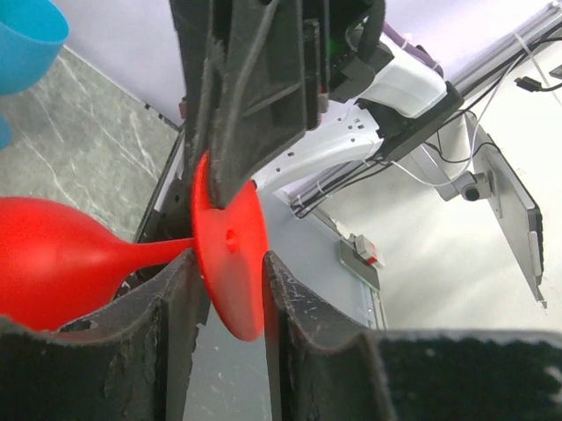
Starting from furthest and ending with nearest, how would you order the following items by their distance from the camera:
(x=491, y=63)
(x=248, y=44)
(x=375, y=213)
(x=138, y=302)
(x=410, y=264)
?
(x=410, y=264) > (x=375, y=213) > (x=491, y=63) > (x=248, y=44) > (x=138, y=302)

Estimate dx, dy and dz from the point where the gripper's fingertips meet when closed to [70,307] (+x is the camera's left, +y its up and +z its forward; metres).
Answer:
(0.068, -0.022, 0.003)

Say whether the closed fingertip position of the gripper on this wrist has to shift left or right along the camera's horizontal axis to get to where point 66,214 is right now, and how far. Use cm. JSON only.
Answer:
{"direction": "left", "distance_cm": 7.7}

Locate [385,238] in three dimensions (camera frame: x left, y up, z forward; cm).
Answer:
(-32.1, -8.7, 121.8)

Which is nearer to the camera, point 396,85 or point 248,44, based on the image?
point 248,44

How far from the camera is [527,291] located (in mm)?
1441

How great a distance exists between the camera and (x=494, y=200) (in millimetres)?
750

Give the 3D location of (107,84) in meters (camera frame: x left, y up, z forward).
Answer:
(0.289, 0.210, 0.606)

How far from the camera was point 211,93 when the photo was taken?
134 mm

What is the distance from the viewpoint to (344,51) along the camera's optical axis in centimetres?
27.3

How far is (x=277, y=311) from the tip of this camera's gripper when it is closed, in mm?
62

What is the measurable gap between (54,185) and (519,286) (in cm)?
152.0

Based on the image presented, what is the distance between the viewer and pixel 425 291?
1.428 meters

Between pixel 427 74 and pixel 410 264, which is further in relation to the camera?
pixel 410 264

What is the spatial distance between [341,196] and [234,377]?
69.3 centimetres

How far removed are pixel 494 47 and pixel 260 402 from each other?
640mm

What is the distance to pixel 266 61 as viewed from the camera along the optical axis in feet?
0.533

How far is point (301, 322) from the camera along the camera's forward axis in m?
0.080

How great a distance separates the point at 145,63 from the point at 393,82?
0.465m

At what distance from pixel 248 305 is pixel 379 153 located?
1.390ft

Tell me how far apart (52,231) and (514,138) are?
1.037 metres

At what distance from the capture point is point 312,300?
0.096m

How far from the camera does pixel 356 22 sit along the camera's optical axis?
0.874 feet

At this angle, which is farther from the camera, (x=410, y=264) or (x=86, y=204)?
(x=410, y=264)

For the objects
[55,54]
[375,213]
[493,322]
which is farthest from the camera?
[493,322]

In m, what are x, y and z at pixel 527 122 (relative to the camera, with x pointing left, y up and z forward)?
(-0.555, 0.200, 0.908)

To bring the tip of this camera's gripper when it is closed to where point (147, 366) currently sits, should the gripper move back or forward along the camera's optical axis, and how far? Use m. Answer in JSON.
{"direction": "back", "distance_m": 0.077}
